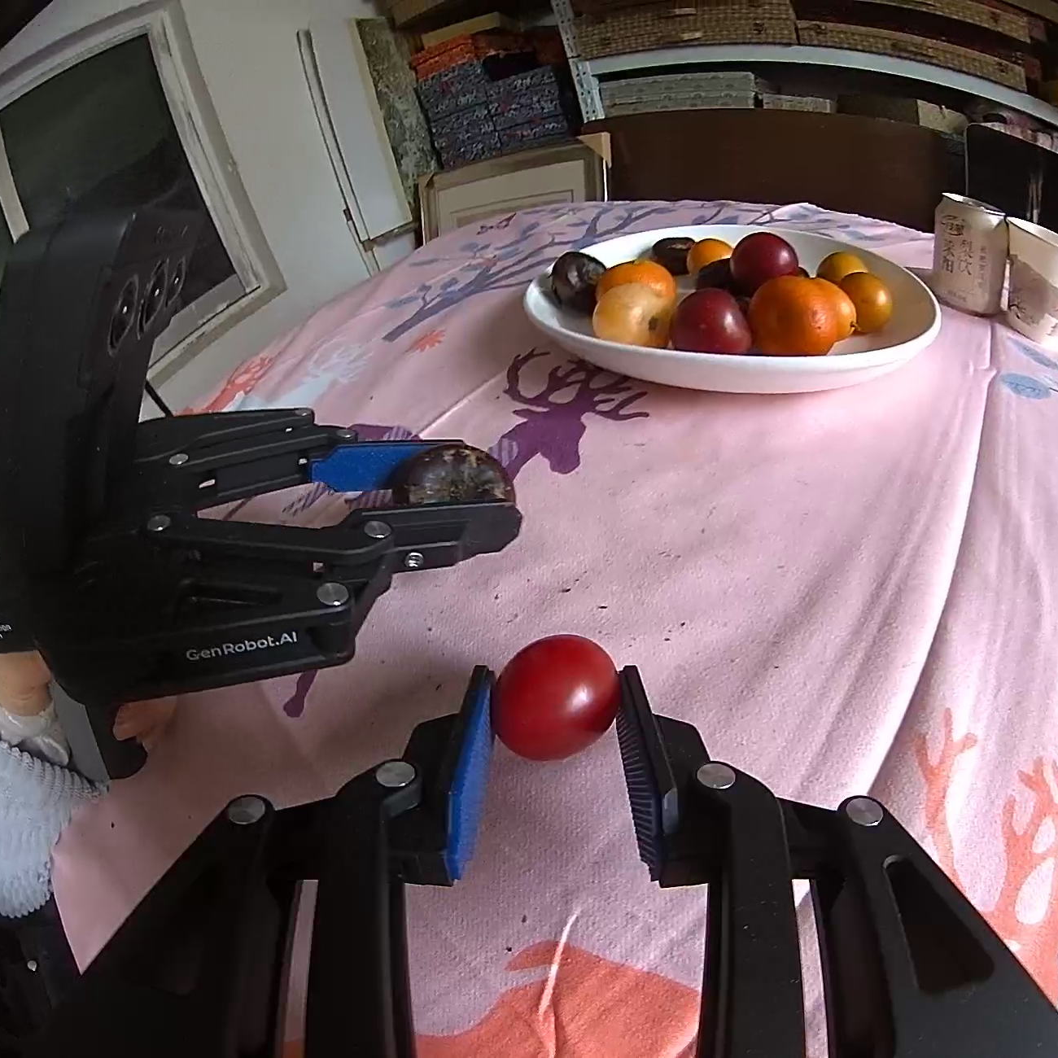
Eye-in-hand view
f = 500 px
[request] Looking at the picture, what's the actual width of the red tomato? Measure in cm. No need to be exact.
[reply] 3
[request] Quick one: depth of the dark fruit at (574, 277)? Measure in cm. No need to be exact.
[reply] 27
[request] How far away from the viewer does the bowl sit? Measure in cm. No need to be exact.
[reply] 17
